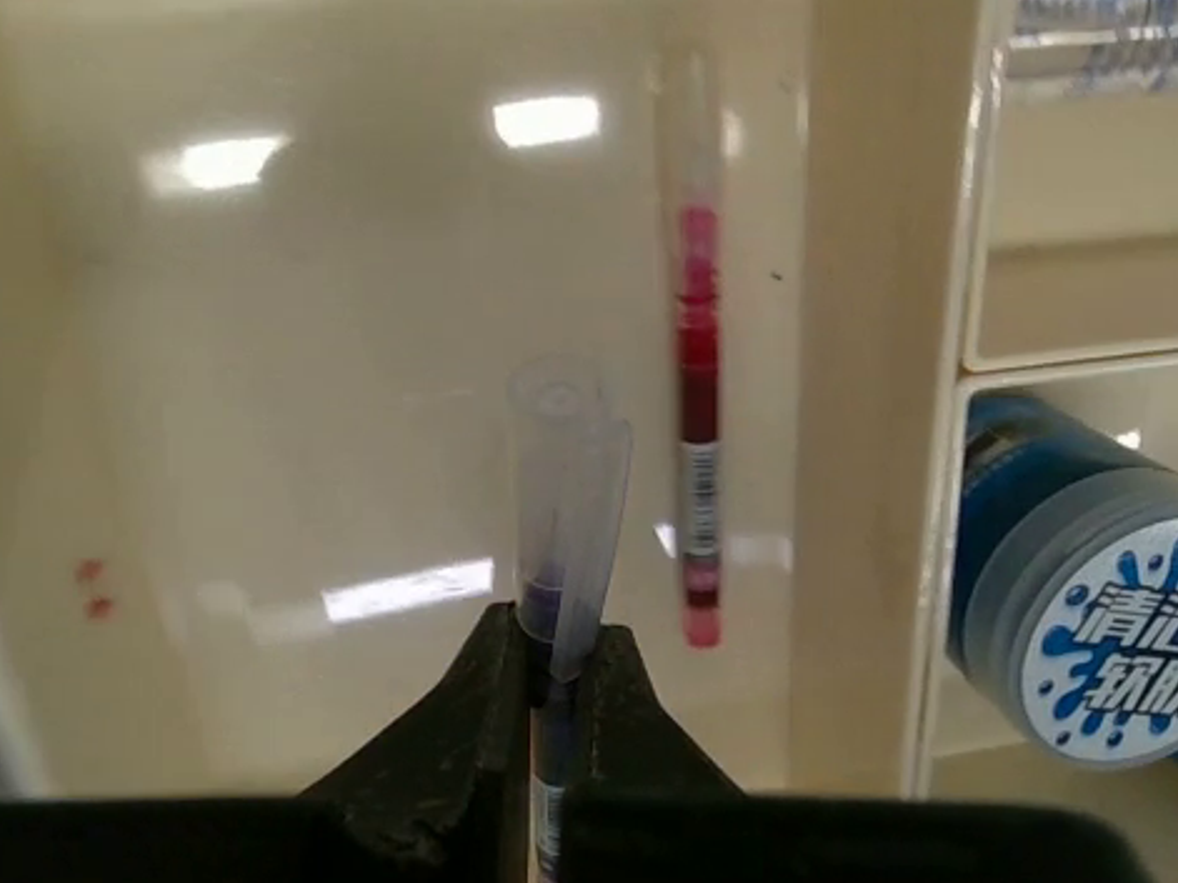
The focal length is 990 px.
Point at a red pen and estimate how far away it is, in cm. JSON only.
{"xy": [694, 153], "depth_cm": 21.1}
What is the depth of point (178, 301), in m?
0.20
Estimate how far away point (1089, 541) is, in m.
0.19
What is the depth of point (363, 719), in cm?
25.7
